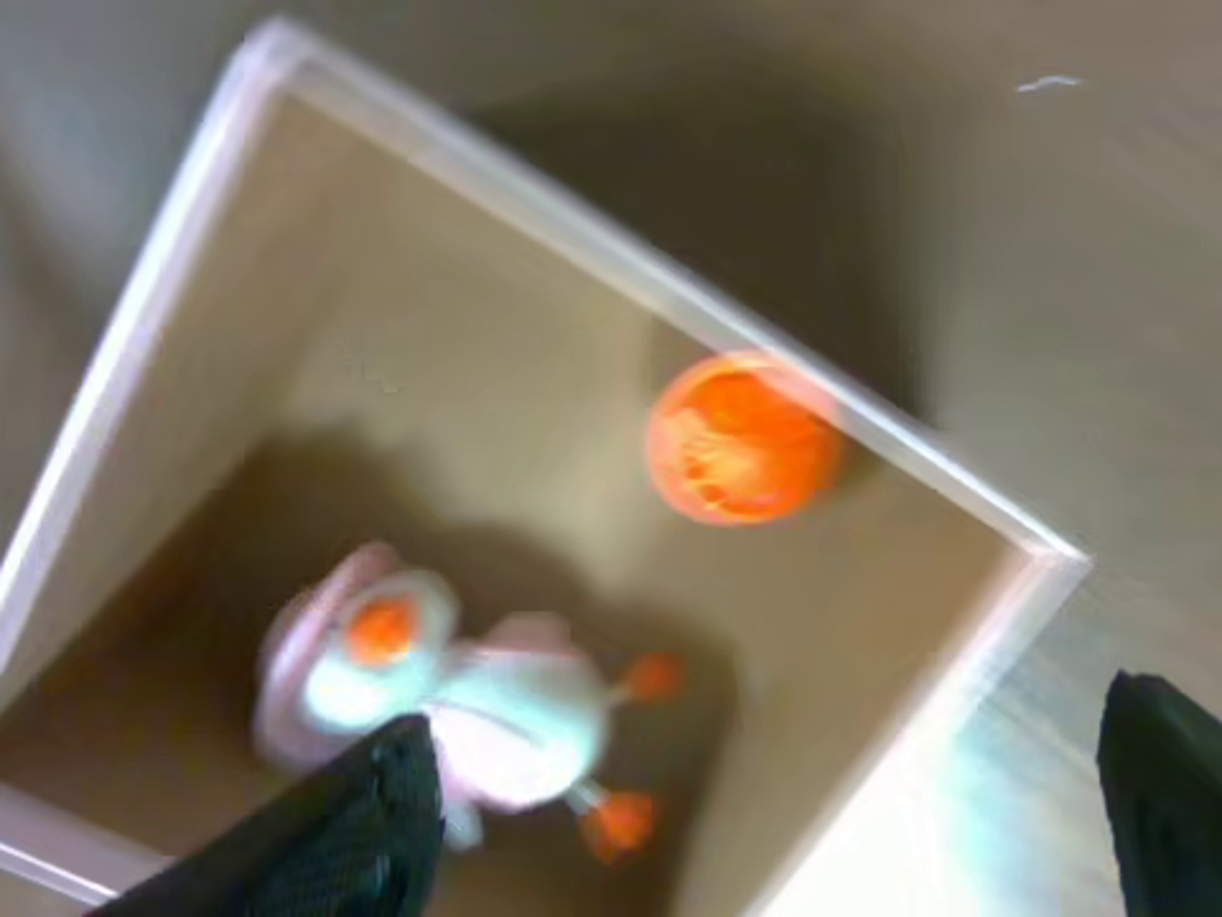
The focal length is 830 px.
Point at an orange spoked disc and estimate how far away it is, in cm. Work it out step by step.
Position in the image: (742, 434)
Opposite edges: (743, 352), (743, 523)
Size in pixels = 523 − 352 = 171 px
True size ≈ 5.1 cm
Distance from the camera = focal length × true size / size in pixels = 830 × 5.1 / 171 = 24.8 cm
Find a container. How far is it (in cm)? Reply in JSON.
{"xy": [403, 340], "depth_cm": 25.6}
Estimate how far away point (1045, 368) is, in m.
0.27
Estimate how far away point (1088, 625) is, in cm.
29.4
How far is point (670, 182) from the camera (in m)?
0.25
